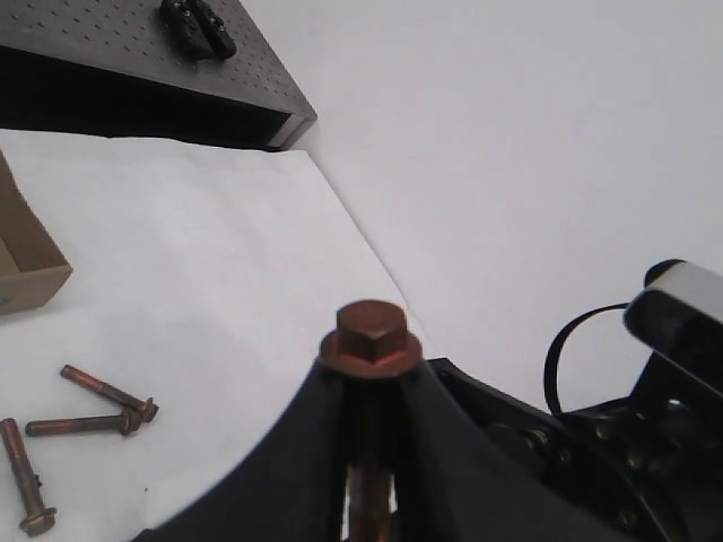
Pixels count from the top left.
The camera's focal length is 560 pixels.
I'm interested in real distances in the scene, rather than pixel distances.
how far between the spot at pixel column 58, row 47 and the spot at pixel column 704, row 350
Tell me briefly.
roughly 55.8 centimeters
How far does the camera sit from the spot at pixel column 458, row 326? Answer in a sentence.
The spot at pixel column 458, row 326 sits about 80.0 centimeters away.
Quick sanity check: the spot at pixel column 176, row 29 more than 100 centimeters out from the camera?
No
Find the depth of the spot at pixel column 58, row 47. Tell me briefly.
Roughly 51.8 centimeters.
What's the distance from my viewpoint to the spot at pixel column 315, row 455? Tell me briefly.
7.8 centimeters.
